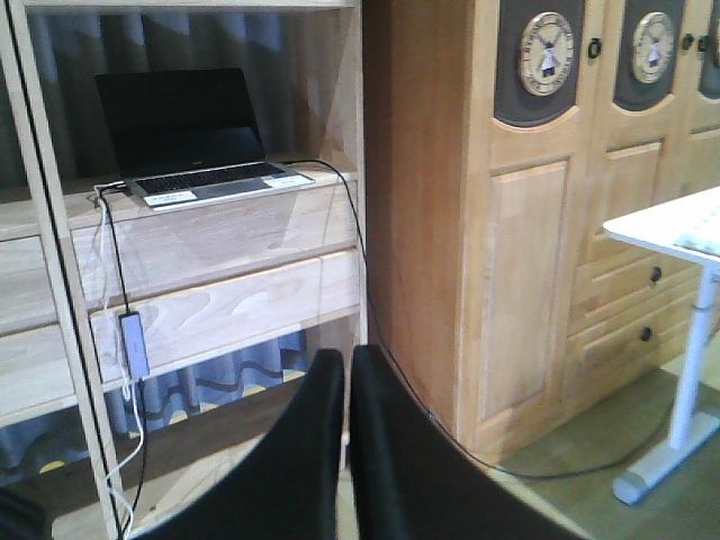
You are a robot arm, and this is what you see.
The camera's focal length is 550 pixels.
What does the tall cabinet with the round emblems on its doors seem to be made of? Wood
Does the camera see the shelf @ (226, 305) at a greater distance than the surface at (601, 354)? nope
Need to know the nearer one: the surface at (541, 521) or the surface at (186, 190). Comparing the surface at (541, 521) with the surface at (186, 190), the nearer to the camera is the surface at (541, 521).
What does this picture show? An open laptop with cables sits on a wooden shelf unit beside a wooden cabinet, with part of a white table at the right and dark, blurry shapes in the foreground.
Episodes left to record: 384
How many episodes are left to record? 384 episodes
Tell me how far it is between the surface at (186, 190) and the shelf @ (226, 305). Taking depth into account, the surface at (186, 190) and the shelf @ (226, 305) are 237 mm apart.
